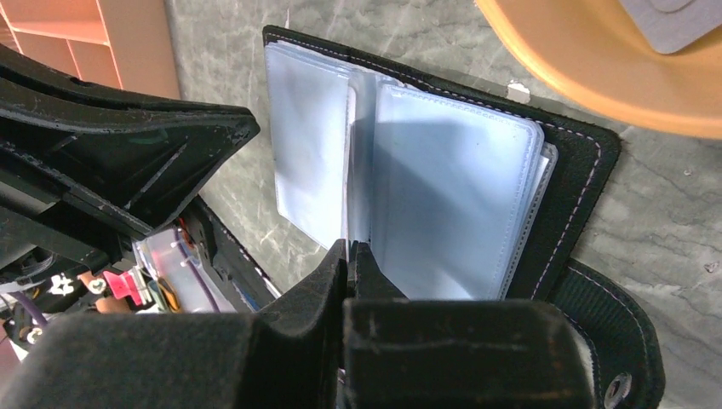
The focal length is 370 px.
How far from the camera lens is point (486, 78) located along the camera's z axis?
0.112 meters

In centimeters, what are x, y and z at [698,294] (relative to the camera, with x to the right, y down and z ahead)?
(8.3, 2.3, 9.2)

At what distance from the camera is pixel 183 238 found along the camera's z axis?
1.595 ft

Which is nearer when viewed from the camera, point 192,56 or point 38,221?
point 38,221

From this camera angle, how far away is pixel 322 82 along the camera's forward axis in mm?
152

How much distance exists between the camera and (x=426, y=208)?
0.443ft

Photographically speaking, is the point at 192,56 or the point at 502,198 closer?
the point at 502,198

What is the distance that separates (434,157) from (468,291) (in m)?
0.051

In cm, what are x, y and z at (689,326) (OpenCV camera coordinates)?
(8.4, 3.2, 9.6)

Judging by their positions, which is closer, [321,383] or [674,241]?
[321,383]

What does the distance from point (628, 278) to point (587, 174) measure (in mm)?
33

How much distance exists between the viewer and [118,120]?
0.158 metres

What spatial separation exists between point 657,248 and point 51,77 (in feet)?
0.749

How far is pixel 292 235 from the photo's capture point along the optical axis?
25.4 cm

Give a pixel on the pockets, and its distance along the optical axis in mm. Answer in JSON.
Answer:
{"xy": [451, 187], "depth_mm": 124}

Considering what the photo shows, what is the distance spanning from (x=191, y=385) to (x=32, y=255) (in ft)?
0.647

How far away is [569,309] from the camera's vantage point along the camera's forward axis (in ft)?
0.378

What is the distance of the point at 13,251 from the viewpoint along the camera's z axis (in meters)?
0.157
